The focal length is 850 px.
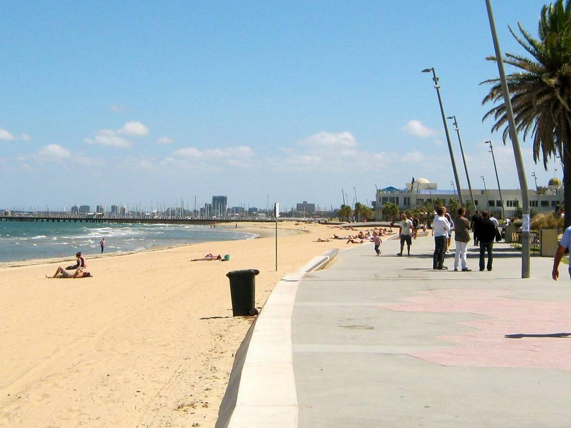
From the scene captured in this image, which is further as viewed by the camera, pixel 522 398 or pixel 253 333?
pixel 253 333

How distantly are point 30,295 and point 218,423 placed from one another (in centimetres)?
1662

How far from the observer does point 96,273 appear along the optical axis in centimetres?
3260

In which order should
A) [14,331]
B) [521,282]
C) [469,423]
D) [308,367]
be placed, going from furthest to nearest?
[521,282]
[14,331]
[308,367]
[469,423]

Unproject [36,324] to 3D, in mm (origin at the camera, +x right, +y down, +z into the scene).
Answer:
(-4667, 2064, 15791)

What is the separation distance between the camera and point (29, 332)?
1459 cm

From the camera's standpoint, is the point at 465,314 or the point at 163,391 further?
the point at 465,314

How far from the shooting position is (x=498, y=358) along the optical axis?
8791 millimetres

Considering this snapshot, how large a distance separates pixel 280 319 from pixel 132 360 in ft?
6.87

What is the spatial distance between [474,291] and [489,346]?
22.5 ft

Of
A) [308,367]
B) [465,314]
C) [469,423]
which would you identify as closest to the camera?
[469,423]

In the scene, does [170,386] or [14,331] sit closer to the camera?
[170,386]

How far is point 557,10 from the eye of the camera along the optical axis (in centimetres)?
3097

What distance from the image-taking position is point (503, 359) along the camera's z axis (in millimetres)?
8722

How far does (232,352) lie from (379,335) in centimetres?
209

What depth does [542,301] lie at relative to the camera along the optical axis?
47.4 ft

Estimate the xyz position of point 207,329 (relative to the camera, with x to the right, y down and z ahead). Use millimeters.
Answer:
(-1264, 1850, 13786)

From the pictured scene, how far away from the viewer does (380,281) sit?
18.9 m

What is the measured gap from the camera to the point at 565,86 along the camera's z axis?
28.9 meters

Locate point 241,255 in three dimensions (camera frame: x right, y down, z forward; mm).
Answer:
(-2448, 2271, 46695)

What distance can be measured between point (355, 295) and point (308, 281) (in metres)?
3.35

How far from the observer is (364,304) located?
14.0m

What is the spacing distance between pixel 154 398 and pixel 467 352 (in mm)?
3289
